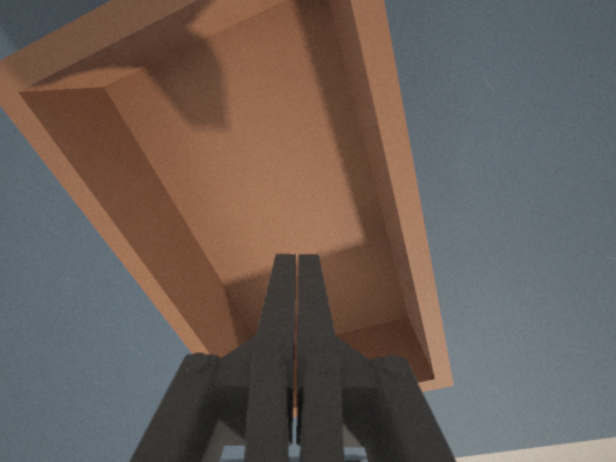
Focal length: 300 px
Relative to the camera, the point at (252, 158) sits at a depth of 13 centimetres.
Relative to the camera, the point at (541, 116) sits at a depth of 13 centimetres.
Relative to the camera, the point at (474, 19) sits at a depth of 12 centimetres.
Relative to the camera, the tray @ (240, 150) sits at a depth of 13 centimetres.
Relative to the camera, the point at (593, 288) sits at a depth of 17 centimetres.
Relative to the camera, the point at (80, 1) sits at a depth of 11 centimetres.
